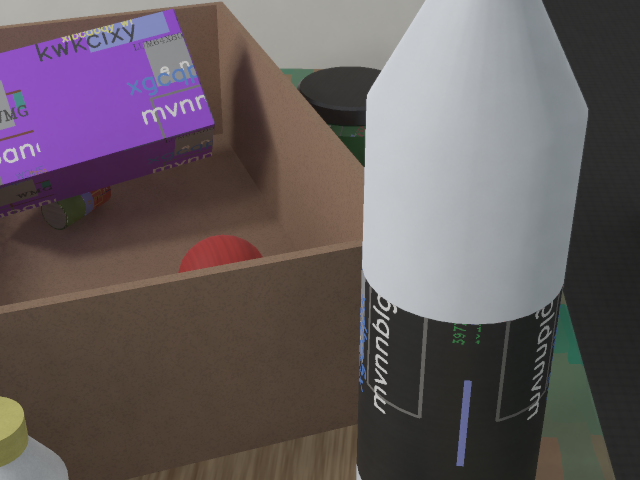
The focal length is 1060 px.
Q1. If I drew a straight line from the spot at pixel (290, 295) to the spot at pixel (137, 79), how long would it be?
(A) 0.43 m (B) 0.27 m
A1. B

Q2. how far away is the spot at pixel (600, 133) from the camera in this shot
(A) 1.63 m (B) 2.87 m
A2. B

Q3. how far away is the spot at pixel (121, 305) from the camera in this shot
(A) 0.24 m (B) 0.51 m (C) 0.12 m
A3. B

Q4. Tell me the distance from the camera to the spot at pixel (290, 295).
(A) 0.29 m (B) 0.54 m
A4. B

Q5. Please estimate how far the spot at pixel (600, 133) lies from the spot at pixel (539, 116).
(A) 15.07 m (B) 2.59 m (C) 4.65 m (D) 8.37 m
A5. B

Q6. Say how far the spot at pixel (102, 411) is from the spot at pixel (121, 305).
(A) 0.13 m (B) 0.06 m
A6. B

